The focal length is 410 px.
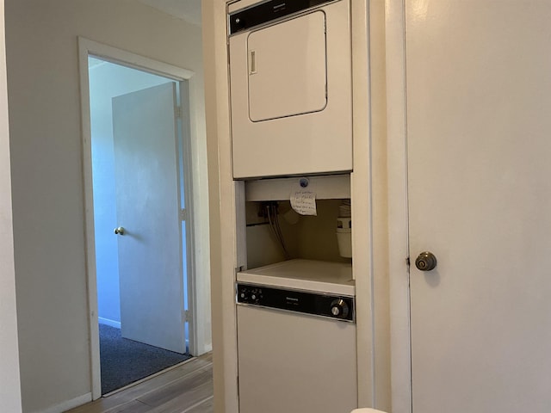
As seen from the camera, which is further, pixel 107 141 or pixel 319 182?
pixel 107 141

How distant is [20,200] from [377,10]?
211 centimetres

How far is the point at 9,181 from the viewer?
93 centimetres

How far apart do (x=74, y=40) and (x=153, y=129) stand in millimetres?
932

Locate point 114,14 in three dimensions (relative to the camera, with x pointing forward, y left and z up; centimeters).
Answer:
(279, 110, 132)

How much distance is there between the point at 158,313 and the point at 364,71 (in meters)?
2.72

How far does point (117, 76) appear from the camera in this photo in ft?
12.8

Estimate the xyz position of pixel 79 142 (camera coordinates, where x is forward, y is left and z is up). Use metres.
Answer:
(2.59, 1.25, 0.41)

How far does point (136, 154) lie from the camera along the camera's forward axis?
11.4 ft

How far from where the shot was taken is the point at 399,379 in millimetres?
1281

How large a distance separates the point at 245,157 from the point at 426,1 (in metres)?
0.82

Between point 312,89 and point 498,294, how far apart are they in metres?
0.87

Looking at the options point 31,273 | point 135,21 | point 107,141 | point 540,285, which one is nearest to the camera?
point 540,285

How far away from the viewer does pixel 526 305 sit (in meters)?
1.09

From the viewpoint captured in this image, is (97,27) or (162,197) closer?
(97,27)

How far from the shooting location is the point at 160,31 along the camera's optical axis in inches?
121

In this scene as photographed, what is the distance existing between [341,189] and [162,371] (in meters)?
2.24

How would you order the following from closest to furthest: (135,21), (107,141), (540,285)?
1. (540,285)
2. (135,21)
3. (107,141)

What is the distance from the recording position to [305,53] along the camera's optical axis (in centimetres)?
144

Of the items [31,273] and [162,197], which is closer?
[31,273]

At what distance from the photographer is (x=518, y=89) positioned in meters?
1.08

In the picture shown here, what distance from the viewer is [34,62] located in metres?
2.36

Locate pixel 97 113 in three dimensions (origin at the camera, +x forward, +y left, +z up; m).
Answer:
(4.19, 1.83, 0.96)
